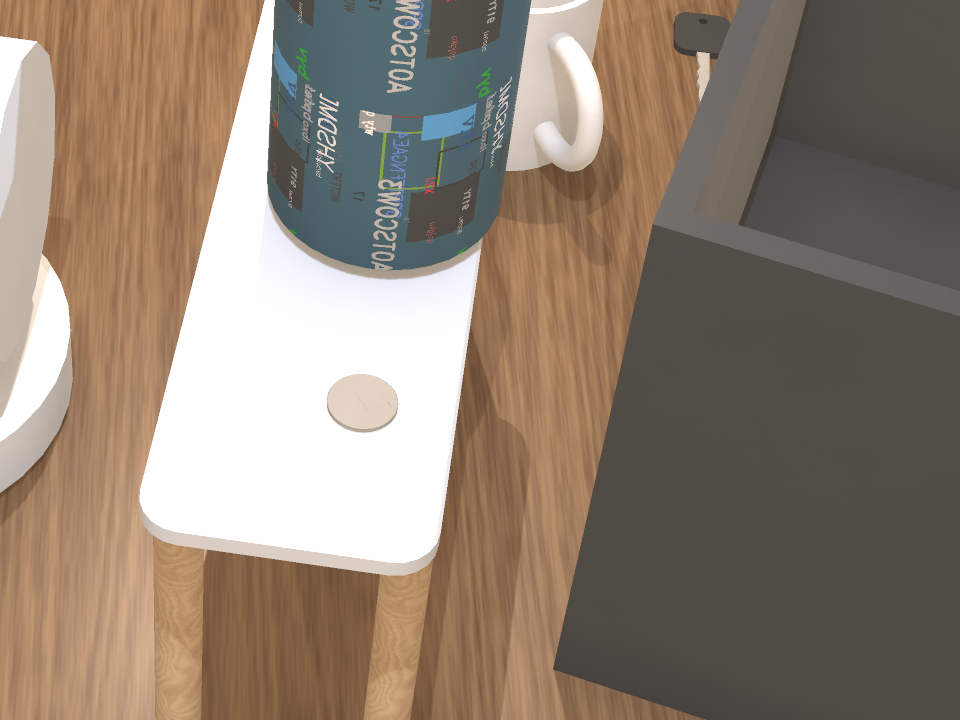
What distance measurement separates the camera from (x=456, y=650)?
2.602 feet

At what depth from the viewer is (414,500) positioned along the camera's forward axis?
642 millimetres

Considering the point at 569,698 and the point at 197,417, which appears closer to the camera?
the point at 197,417

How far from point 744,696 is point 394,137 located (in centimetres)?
24.0

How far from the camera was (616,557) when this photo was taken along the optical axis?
73.7cm

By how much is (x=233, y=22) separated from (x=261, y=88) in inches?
10.14

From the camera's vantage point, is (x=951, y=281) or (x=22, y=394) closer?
(x=22, y=394)

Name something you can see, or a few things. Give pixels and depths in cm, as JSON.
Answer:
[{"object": "key", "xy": [700, 41], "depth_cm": 101.1}]

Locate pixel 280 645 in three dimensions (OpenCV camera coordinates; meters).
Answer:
(-0.068, 0.098, 0.787)

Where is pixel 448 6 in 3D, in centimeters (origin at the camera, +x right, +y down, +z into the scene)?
(-0.8, -9.4, 61.5)

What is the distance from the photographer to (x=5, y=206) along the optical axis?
739 mm

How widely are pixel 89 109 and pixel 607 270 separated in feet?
0.74

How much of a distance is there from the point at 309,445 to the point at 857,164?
1.297 ft

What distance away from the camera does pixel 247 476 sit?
2.105 feet

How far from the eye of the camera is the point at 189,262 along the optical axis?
89.9 cm

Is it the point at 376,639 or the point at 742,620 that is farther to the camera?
the point at 742,620

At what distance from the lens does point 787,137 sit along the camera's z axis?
0.97m

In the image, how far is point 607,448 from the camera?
0.70 meters
